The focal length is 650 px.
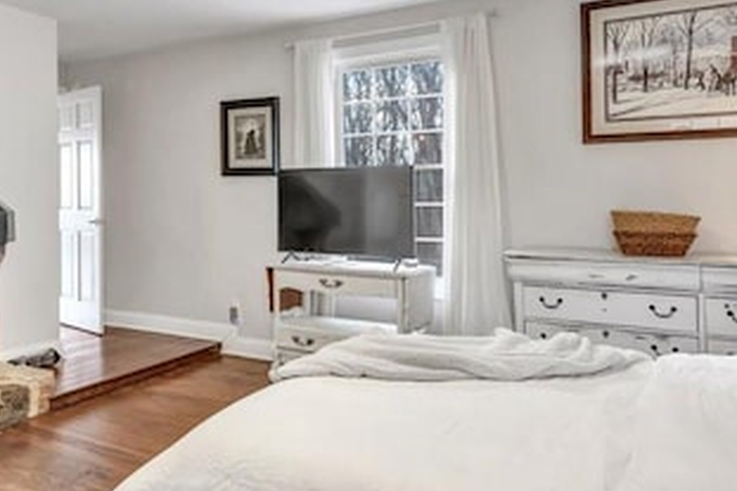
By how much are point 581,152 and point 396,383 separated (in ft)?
7.61

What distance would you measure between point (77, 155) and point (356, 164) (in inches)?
101

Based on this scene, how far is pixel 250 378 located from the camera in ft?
14.2

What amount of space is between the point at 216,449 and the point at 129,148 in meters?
4.34

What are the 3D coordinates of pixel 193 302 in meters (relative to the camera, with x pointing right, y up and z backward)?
(-1.44, -0.45, -5.13)

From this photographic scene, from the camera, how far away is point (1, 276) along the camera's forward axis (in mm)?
3881

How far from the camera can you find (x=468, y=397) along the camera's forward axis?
6.30ft

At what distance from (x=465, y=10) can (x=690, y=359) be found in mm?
2562

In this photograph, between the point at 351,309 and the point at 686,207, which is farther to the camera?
the point at 351,309

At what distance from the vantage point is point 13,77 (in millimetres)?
3850

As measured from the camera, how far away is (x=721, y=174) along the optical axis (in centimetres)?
359

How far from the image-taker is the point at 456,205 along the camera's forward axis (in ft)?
13.4

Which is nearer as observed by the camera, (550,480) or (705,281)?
(550,480)

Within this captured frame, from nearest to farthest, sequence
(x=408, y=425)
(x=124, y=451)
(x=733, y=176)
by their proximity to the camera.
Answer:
1. (x=408, y=425)
2. (x=124, y=451)
3. (x=733, y=176)

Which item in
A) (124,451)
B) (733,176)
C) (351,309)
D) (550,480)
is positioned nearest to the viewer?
(550,480)

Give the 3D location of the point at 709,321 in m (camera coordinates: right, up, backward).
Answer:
(1.52, -0.33, -3.22)

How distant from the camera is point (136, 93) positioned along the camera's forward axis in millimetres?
5210

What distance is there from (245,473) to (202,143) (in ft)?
12.8

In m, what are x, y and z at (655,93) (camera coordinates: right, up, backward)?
(1.51, 0.83, -3.67)

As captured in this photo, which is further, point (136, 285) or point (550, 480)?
point (136, 285)

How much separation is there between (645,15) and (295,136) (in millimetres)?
2239

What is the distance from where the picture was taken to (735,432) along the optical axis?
1.66m

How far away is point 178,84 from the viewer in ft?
16.4
